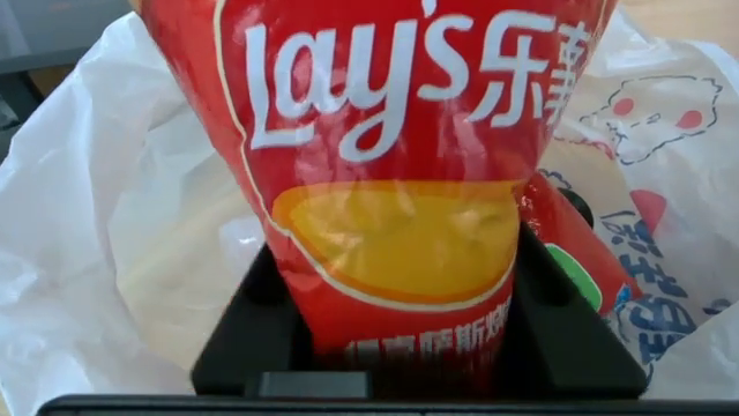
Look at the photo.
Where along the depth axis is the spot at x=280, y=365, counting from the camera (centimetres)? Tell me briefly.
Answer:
Estimated at 6.7 centimetres.
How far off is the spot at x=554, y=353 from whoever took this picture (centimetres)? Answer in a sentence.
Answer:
It's roughly 7.1 centimetres from the lens.
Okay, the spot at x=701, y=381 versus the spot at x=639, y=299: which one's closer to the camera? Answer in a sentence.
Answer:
That would be the spot at x=701, y=381.
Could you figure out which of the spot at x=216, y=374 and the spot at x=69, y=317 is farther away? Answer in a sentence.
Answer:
I'd go with the spot at x=69, y=317.
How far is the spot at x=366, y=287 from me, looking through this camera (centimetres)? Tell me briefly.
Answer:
Around 6.4 centimetres.
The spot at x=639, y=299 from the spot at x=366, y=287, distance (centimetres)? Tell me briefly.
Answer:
Straight line: 13.0 centimetres.
